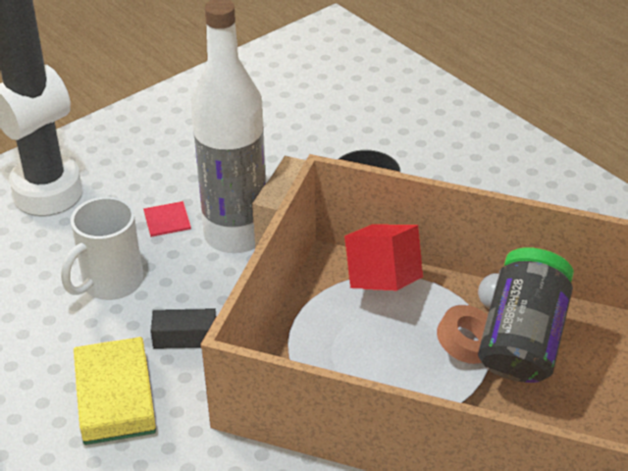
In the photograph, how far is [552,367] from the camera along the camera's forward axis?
117.9 cm

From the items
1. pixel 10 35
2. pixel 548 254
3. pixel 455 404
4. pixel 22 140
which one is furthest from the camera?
pixel 22 140

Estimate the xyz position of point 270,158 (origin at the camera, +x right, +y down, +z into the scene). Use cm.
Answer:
(-5.4, -9.6, 153.1)

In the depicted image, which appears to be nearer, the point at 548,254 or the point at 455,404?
the point at 455,404

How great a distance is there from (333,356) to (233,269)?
0.179 metres

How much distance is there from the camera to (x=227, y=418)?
3.917ft

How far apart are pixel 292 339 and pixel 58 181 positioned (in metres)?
0.371

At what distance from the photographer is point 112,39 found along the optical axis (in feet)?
11.385

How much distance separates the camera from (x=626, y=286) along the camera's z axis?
4.270 ft

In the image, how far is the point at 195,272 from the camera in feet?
4.528

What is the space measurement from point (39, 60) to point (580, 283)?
63.4 centimetres

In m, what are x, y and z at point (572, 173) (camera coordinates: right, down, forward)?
(0.316, -0.076, 1.502)

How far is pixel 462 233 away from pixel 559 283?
6.32 inches

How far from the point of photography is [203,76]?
1277mm

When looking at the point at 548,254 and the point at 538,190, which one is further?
the point at 538,190

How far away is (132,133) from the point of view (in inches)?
61.91

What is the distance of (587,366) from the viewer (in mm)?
1264
